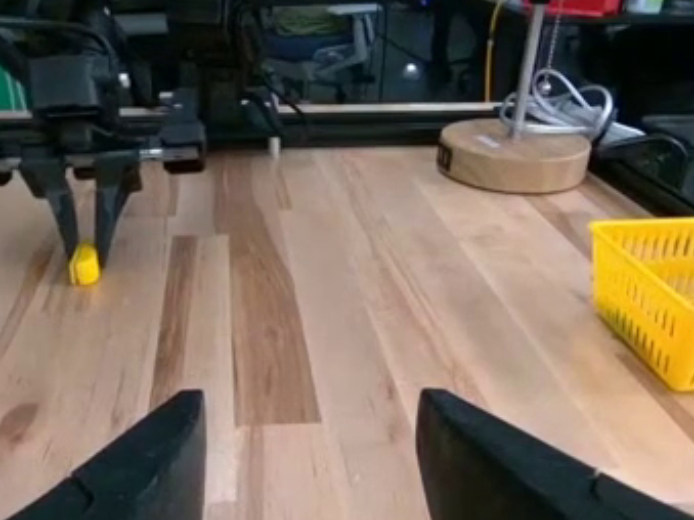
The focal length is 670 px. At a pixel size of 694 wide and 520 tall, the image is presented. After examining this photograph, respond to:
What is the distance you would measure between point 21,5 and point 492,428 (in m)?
0.45

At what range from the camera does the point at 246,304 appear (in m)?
0.43

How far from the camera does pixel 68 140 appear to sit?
448mm

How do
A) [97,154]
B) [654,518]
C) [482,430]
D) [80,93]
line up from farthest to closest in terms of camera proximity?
[97,154] → [80,93] → [482,430] → [654,518]

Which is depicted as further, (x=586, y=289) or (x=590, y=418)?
(x=586, y=289)

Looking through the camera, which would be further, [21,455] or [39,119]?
[39,119]

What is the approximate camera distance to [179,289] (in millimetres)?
445

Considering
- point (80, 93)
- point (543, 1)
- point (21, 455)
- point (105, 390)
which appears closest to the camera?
point (21, 455)

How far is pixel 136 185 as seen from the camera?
493 mm

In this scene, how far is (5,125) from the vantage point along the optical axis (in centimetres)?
70.0

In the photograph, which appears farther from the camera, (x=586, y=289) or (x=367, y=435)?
(x=586, y=289)

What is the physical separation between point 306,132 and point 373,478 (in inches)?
20.20

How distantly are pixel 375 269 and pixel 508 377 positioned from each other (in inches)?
5.58

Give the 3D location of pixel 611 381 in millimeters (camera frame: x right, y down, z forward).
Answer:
(144, 68, 385)

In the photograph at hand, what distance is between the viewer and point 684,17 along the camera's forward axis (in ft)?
8.33

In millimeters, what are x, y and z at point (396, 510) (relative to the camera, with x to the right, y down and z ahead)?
(21, 108, 285)

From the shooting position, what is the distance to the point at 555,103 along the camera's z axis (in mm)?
716

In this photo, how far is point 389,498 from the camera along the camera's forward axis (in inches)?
11.45

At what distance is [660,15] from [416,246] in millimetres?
2384

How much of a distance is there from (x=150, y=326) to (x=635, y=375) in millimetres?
284

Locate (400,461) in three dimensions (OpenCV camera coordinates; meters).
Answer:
(0.024, 0.095, 0.313)

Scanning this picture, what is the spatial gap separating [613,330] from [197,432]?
0.39m

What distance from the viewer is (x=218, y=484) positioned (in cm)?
28.8
